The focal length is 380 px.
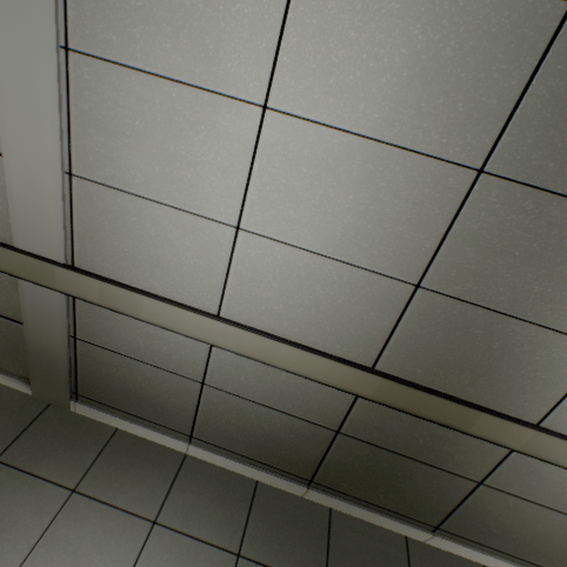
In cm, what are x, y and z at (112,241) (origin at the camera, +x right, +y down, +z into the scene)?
(-85, -20, 181)

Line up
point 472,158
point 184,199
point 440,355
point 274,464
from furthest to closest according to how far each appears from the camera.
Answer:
point 274,464 > point 440,355 > point 184,199 > point 472,158

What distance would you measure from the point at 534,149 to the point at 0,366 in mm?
3113

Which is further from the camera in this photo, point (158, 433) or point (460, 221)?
point (158, 433)

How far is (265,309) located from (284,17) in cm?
114

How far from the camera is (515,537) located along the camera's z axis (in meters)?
2.23

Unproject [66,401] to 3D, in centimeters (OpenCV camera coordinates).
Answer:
(-146, 80, 238)

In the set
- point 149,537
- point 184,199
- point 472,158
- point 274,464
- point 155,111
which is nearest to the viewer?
point 472,158

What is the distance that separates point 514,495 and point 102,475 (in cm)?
234

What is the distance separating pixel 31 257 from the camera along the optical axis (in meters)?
1.87

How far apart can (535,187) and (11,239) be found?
238 cm

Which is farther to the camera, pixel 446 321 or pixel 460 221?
pixel 446 321

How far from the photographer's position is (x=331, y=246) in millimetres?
1643

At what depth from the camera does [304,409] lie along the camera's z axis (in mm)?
2079

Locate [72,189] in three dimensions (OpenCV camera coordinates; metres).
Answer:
(-0.99, -0.43, 1.72)

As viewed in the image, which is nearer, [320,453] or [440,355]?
[440,355]

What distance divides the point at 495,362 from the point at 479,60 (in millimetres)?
1209

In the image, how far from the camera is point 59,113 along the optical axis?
1.56 metres

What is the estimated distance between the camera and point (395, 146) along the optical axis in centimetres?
144

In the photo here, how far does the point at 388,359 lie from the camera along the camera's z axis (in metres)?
1.84

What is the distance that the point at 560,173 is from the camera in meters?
1.40

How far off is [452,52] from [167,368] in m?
1.91

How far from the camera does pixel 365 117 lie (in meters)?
1.42
